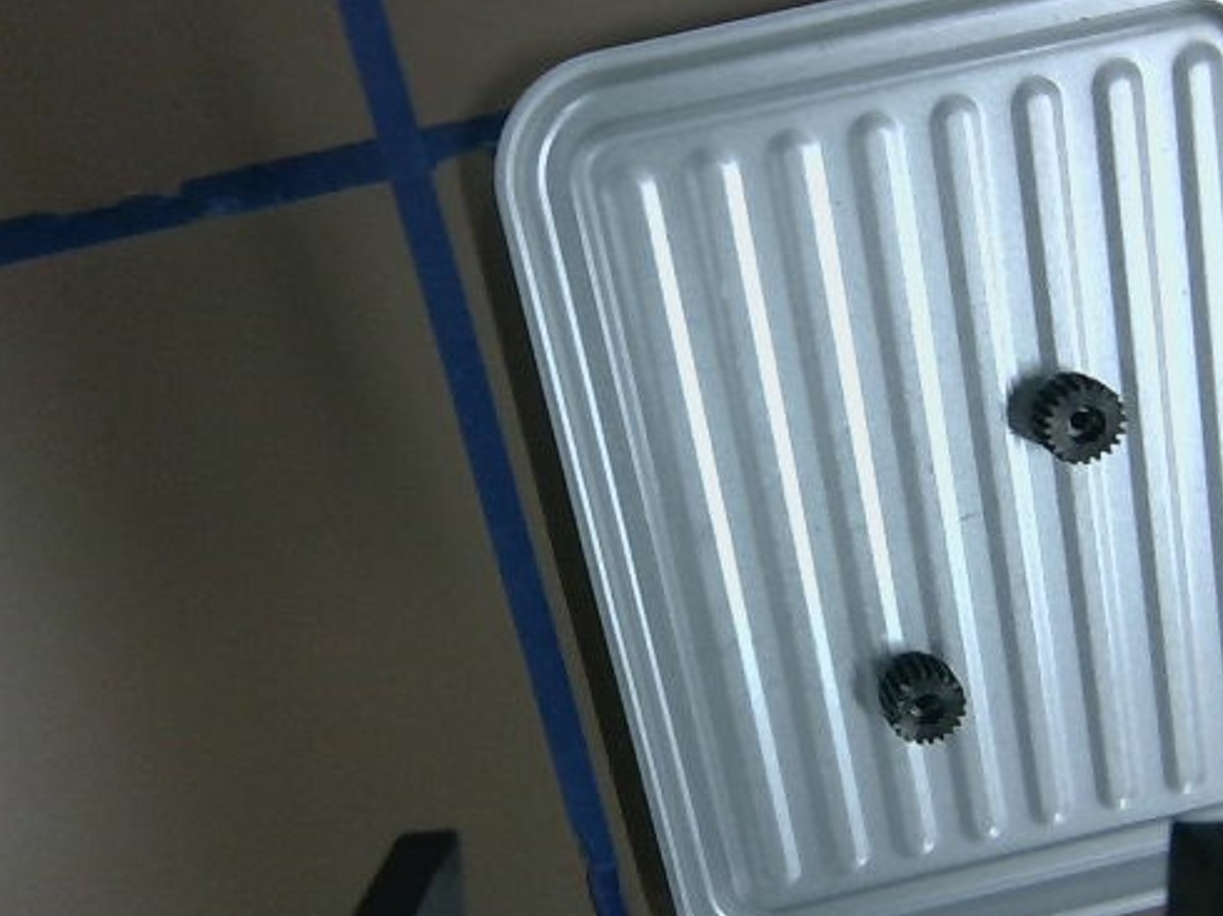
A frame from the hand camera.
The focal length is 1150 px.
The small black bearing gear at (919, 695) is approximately 23 millimetres in width.
